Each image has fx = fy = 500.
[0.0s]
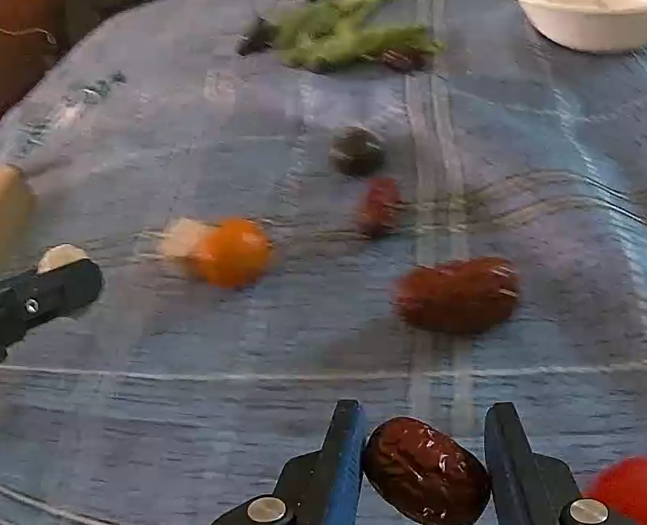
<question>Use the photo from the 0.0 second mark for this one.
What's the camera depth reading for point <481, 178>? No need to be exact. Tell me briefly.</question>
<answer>Its depth is about 220 mm.</answer>
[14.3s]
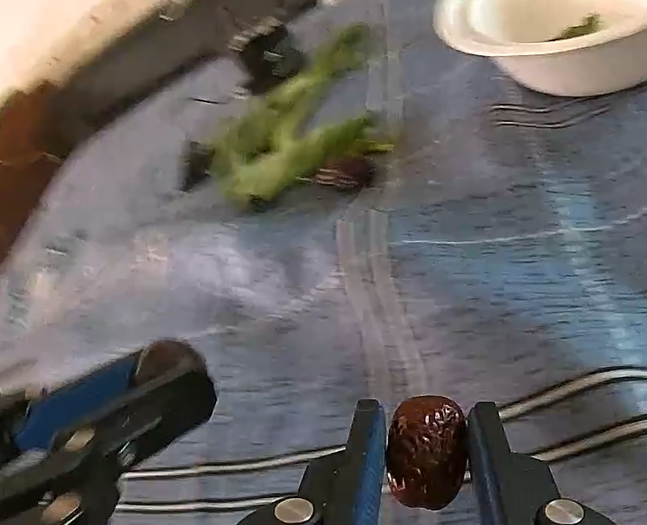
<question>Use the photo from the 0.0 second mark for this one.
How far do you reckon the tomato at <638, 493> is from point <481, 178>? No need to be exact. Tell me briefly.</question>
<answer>Approximately 158 mm.</answer>
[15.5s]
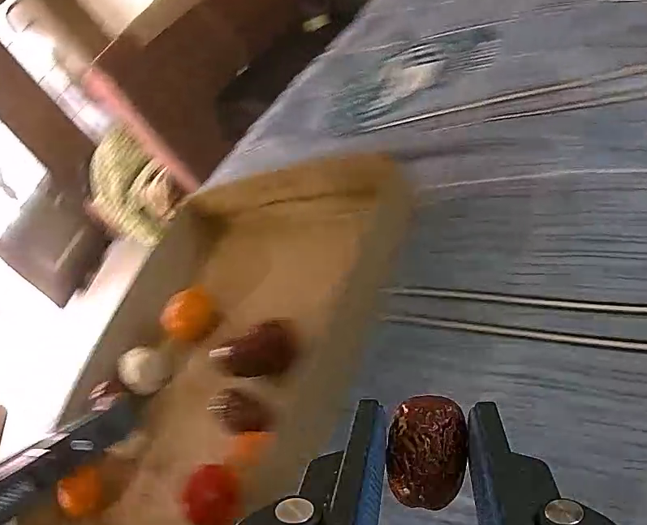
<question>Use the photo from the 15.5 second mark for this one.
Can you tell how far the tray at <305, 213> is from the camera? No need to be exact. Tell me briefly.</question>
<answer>I'd estimate 322 mm.</answer>
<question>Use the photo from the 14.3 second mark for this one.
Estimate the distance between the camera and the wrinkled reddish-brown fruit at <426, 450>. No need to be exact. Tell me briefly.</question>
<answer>I'd estimate 111 mm.</answer>
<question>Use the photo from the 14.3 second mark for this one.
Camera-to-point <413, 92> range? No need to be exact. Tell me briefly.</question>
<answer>Point <413, 92> sits about 291 mm away.</answer>
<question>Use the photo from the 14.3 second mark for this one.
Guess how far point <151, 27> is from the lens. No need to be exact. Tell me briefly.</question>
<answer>Close to 1300 mm.</answer>
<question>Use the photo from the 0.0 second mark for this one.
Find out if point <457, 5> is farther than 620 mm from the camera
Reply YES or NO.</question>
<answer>NO</answer>
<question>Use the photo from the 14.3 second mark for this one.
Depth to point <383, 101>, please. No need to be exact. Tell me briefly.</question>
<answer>Roughly 304 mm from the viewpoint.</answer>
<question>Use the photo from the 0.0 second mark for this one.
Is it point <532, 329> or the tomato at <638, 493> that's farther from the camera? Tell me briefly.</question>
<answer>Point <532, 329> is further away.</answer>
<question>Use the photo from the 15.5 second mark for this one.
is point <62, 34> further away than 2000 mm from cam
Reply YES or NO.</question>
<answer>YES</answer>
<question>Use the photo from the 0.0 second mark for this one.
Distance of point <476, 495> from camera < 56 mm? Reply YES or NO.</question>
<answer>NO</answer>
